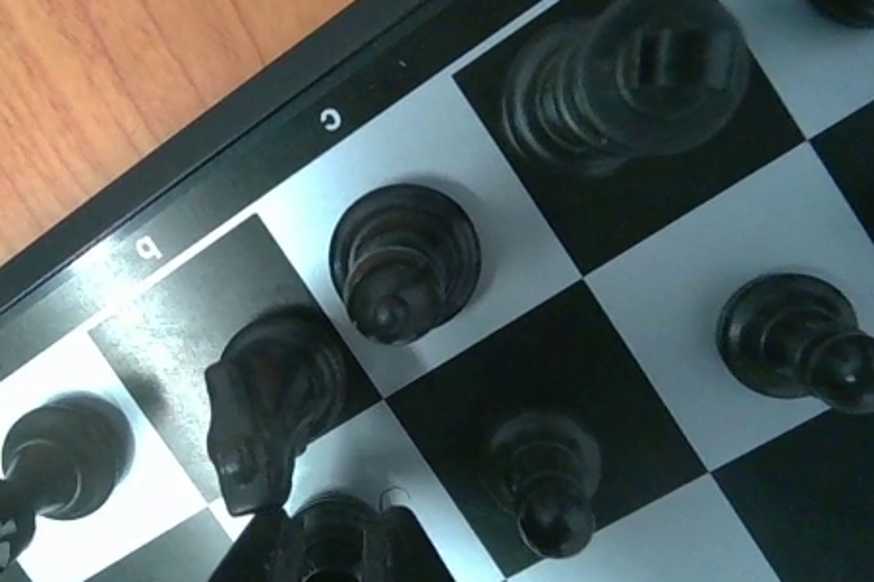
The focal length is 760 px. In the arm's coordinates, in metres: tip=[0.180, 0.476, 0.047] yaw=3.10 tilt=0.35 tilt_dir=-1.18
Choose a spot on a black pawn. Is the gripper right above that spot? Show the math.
Black pawn: pixel (791, 341)
Going straight down, the gripper lands at: (339, 549)
Error right in the image: about 0.052 m
Error up in the image: about 0.028 m
Image right, in the arm's axes = (cos(yaw), sin(yaw)) = (cos(3.10), sin(3.10)) = (-0.999, 0.042)
Image up, in the arm's axes = (-sin(yaw), cos(yaw)) = (-0.042, -0.999)
Move = error right * image right + error up * image up = 0.052 * (-0.999, 0.042) + 0.028 * (-0.042, -0.999) = (-0.053, -0.026) m
New position = tip + move = (0.180, 0.476) + (-0.053, -0.026) = (0.127, 0.450) m
Distance to move = sqrt((-0.053)^2 + (-0.026)^2) = 0.059 m
Lined up (within 0.02 m)? 0.059 >= 0.02, so no
